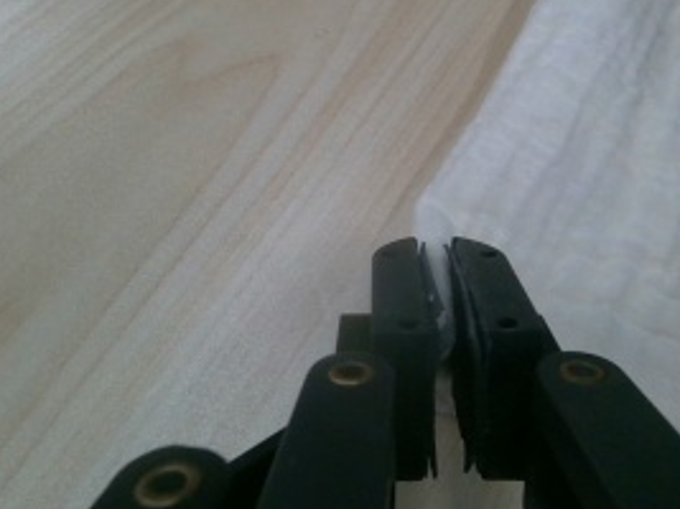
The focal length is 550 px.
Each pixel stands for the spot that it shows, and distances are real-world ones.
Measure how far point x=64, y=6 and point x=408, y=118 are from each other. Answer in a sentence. The distance from point x=64, y=6 to point x=408, y=118 is 9 cm.
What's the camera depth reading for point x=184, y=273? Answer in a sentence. Relative to the camera, point x=184, y=273 sits at a depth of 12 cm.
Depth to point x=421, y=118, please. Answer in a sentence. The distance from the camera to point x=421, y=118 comes out to 14 cm.
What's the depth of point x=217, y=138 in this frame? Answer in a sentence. Looking through the camera, point x=217, y=138 is about 13 cm away.
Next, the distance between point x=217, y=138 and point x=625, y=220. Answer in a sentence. A string stretched from point x=217, y=138 to point x=625, y=220 would measure 10 cm.
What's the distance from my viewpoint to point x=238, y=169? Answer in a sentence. Point x=238, y=169 appears at a camera distance of 13 cm.
